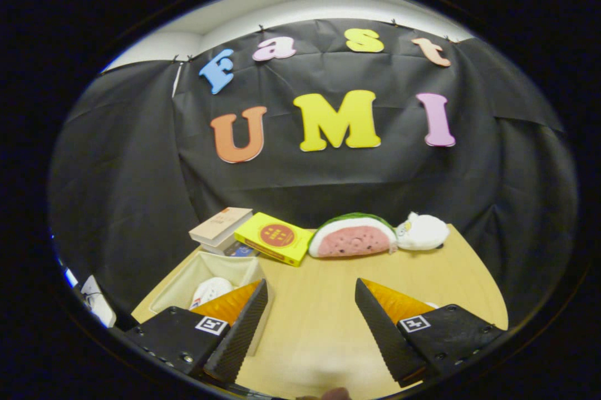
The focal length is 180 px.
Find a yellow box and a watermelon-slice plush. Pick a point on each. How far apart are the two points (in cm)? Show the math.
Yellow box: pixel (276, 238), depth ~ 60.9 cm
Watermelon-slice plush: pixel (355, 234), depth ~ 54.7 cm
Difference across the image ~ 26.3 cm
Depth difference = 60.9 - 54.7 = 6.2 cm
Total distance = sqrt(difference across the image**2 + depth difference**2) = sqrt(26.3**2 + 6.2**2) = 27.0 cm
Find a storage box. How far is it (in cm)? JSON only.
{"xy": [207, 265], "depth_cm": 41.4}
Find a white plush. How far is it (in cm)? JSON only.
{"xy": [422, 232], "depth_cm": 50.1}
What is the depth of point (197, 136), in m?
0.816
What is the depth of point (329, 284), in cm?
46.0
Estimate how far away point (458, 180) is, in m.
0.681
